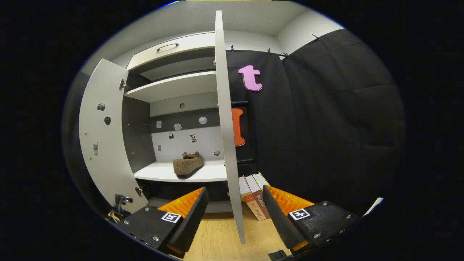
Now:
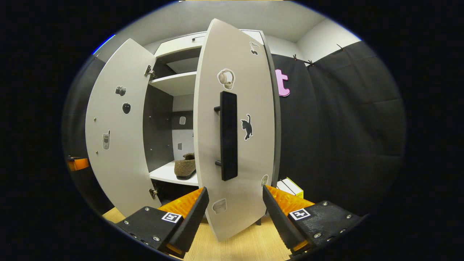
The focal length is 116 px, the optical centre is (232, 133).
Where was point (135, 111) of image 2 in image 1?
[115, 122]
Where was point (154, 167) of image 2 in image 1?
[137, 168]
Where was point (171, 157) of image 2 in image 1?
[153, 158]
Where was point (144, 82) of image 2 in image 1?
[120, 95]
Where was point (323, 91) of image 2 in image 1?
[298, 83]
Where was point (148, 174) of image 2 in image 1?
[132, 174]
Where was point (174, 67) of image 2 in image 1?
[148, 76]
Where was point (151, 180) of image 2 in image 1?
[136, 180]
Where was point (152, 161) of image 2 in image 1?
[135, 163]
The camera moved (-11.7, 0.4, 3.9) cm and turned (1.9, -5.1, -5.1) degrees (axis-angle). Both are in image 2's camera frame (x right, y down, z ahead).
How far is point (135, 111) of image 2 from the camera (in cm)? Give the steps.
Same point in image 1: (115, 122)
Lens distortion: too large to triangulate
Depth ≈ 31.7 cm
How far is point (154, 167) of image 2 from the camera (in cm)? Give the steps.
Same point in image 1: (137, 168)
Lens distortion: too large to triangulate
Depth ≈ 45.6 cm
